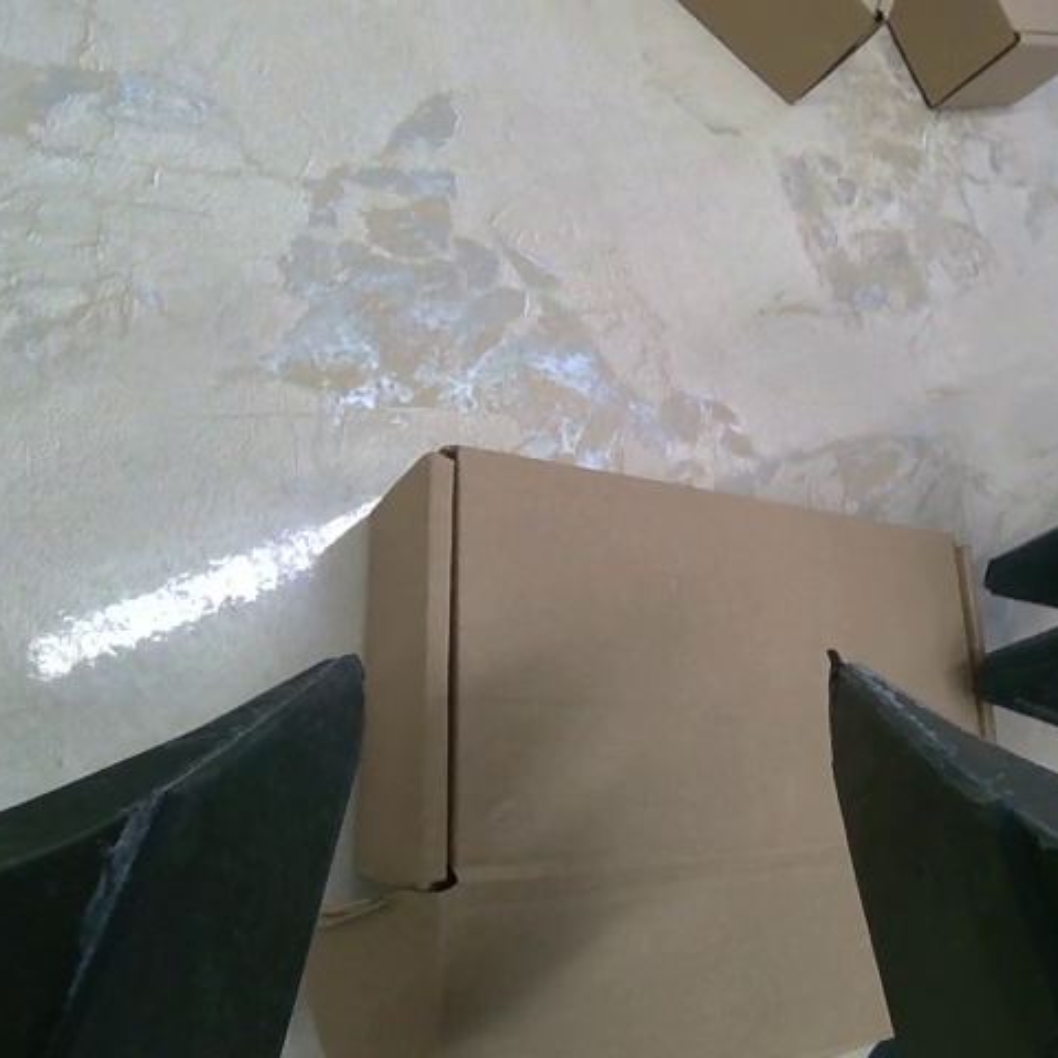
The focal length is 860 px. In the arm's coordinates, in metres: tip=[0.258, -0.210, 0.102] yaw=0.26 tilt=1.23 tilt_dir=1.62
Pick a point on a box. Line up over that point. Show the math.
Box: at (975, 54)
Spot straight below the gripper: (503, 704)
Error right in the picture: about 0.234 m
Error up in the picture: about 0.335 m
Picture right, in the arm's axes = (cos(yaw), sin(yaw)) = (cos(0.26), sin(0.26)) = (0.966, 0.257)
Picture up, in the arm's axes = (-sin(yaw), cos(yaw)) = (-0.257, 0.966)
Move = error right * picture right + error up * picture up = 0.234 * (0.966, 0.257) + 0.335 * (-0.257, 0.966) = (0.140, 0.384) m
New position = tip + move = (0.258, -0.210) + (0.140, 0.384) = (0.398, 0.174) m
Distance to move = sqrt(0.140^2 + 0.384^2) = 0.409 m
Already lined up (within 0.02 m)? 0.409 >= 0.02, so no
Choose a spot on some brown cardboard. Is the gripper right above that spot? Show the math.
Brown cardboard: at (790, 42)
Spot straight below the gripper: (503, 704)
Error right in the picture: about 0.122 m
Error up in the picture: about 0.285 m
Picture right, in the arm's axes = (cos(yaw), sin(yaw)) = (cos(0.26), sin(0.26)) = (0.966, 0.257)
Picture up, in the arm's axes = (-sin(yaw), cos(yaw)) = (-0.257, 0.966)
Move = error right * picture right + error up * picture up = 0.122 * (0.966, 0.257) + 0.285 * (-0.257, 0.966) = (0.045, 0.307) m
New position = tip + move = (0.258, -0.210) + (0.045, 0.307) = (0.303, 0.097) m
Distance to move = sqrt(0.045^2 + 0.307^2) = 0.310 m
Lined up (within 0.02 m)? 0.310 >= 0.02, so no
